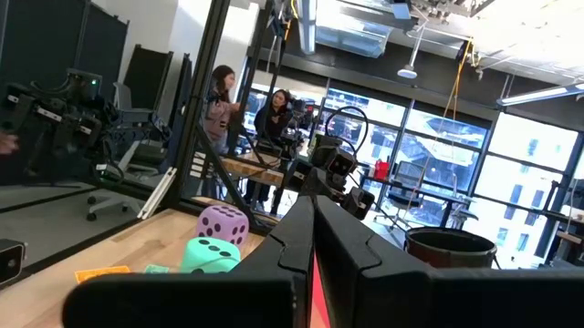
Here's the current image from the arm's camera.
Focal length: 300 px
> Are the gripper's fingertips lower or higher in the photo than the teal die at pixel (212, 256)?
higher
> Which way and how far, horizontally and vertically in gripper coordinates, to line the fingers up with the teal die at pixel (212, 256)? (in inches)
left: 4.8 in, then down: 8.3 in
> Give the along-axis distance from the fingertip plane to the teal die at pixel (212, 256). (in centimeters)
24.5 cm
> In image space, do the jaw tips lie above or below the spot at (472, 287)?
above
